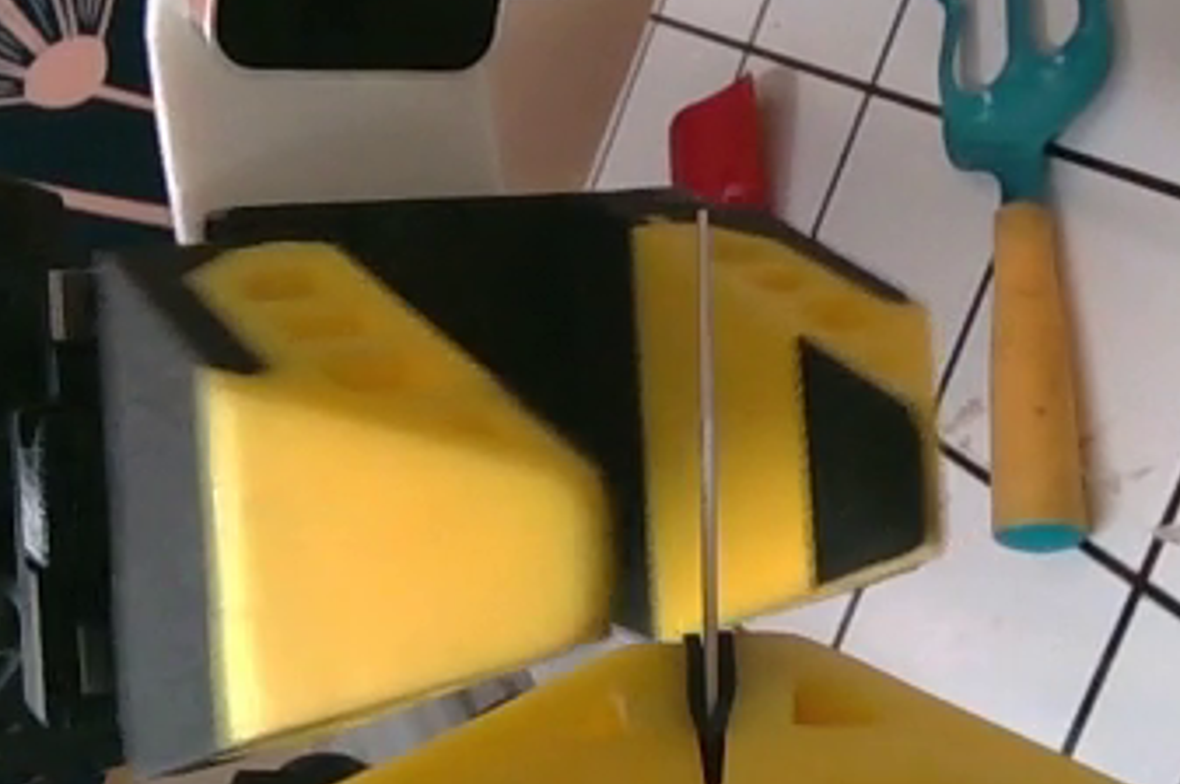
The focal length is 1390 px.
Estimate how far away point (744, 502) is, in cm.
14.9
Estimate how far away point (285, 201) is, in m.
0.19
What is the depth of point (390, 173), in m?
0.20
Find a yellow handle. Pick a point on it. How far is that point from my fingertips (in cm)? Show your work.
Where the fingertips would meet: at (715, 721), depth ≈ 9.3 cm
Yellow handle: at (1041, 509), depth ≈ 37.2 cm
Forward = object depth − fingertip depth = 37.2 − 9.3 = 27.9 cm
Right of the fingertips ≈ 9.4 cm
Down from the fingertips ≈ 4.6 cm
Distance = √(forward² + right² + down²) = √(27.9² + 9.4² + 4.6²) = 29.8 cm
